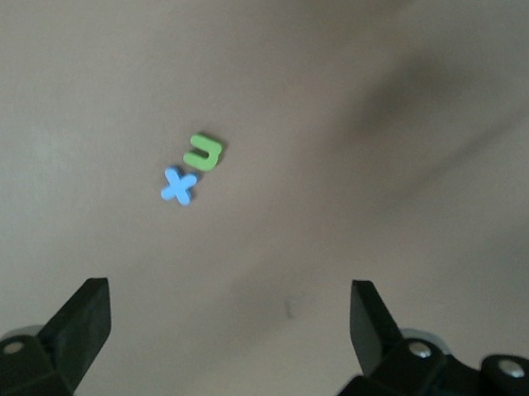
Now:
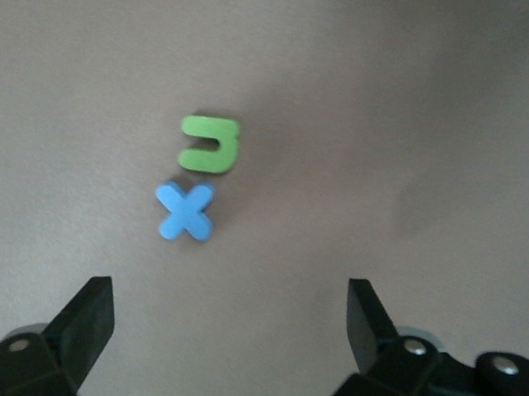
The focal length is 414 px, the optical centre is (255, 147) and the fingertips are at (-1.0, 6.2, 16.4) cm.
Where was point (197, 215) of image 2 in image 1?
[185, 191]
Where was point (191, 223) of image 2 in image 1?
[180, 194]
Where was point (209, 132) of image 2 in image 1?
[203, 146]
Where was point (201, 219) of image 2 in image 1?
[187, 194]
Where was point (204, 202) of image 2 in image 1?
[191, 185]
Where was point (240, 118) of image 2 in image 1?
[224, 143]
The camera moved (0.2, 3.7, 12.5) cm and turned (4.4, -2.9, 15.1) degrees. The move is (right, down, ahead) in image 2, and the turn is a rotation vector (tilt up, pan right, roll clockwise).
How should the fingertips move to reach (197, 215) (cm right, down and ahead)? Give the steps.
In image 1: (185, 191)
Lens distortion: small
With the camera's turn undone = (185, 191) rotated by (-4.4, 2.9, -15.1) degrees = (224, 237)
Shift in x = 224 - 197 = 27 px
Pixels from centre = 224 - 255 = -31 px
Depth = (focal length · move right - pixels from centre · move ahead) / shift = (414 · 0.2 - (-31) · 12.5) / 27 = (82.8 - (-387.5)) / 27 = 470.3 / 27 = 17.4 cm
Right of the camera = (x - centre x) · depth / focal length = (197 - 255) · 17.4 / 414 = -2.4 cm
Down from the camera = (y - centre y) · depth / focal length = (215 - 147) · 17.4 / 414 = 2.9 cm
Offset = (right, down, depth) - fingertips = (-2.4, 2.9, 17.4) - (-1.0, 6.2, 16.4) = (-1.4, -3.3, 1.0) cm
Between the fingers? no
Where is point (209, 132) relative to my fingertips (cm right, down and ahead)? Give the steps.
In image 1: (203, 146)
Lens distortion: small
With the camera's turn undone = (203, 146) rotated by (-4.4, 2.9, -15.1) degrees = (229, 188)
Shift in y = 188 - 132 = 56 px
Pixels from centre = 188 - 147 = 41 px
Depth = (focal length · move down - pixels from centre · move ahead) / shift = (414 · 3.7 - 41 · 12.5) / 56 = (1531.8 - 512.5) / 56 = 1019.3 / 56 = 18.2 cm
Right of the camera = (x - centre x) · depth / focal length = (209 - 255) · 18.2 / 414 = -2.0 cm
Down from the camera = (y - centre y) · depth / focal length = (132 - 147) · 18.2 / 414 = -0.7 cm
Offset = (right, down, depth) - fingertips = (-2.0, -0.7, 18.2) - (-1.0, 6.2, 16.4) = (-1.0, -6.9, 1.8) cm
Between the fingers? no
